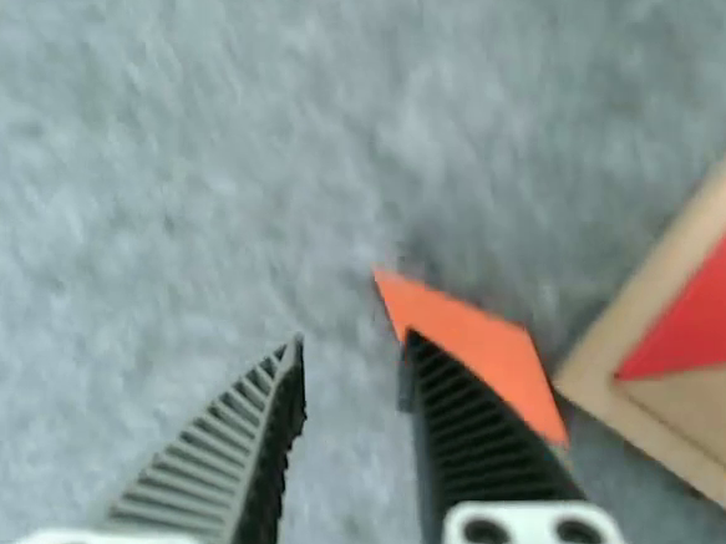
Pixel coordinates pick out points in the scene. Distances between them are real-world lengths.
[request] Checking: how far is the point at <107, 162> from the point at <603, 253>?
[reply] 5.7 in
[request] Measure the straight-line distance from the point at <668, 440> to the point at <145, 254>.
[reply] 6.3 in
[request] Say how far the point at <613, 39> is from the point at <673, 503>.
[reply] 5.3 in
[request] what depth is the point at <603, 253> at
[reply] 6.4 in
